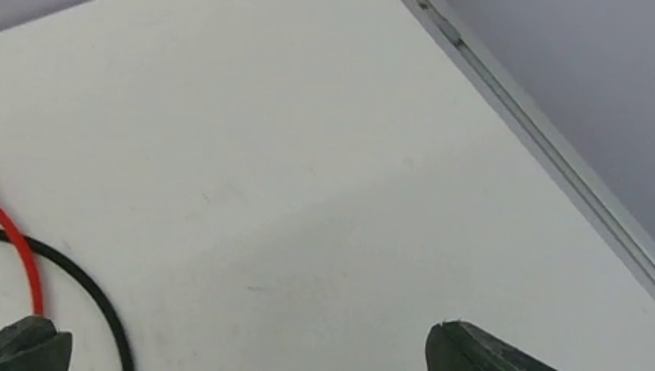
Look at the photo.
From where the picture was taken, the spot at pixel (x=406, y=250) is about 35.8 centimeters away.
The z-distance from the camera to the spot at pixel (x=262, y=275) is 34.3 centimeters.
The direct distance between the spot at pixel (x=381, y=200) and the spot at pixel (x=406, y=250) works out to 3.3 centimeters.
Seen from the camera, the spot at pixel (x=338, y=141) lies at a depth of 39.6 centimeters.
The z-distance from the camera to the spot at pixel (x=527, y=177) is 38.9 centimeters.
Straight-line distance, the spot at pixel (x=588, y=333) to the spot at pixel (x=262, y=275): 16.5 centimeters.
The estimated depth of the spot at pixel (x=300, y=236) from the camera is 35.8 centimeters.
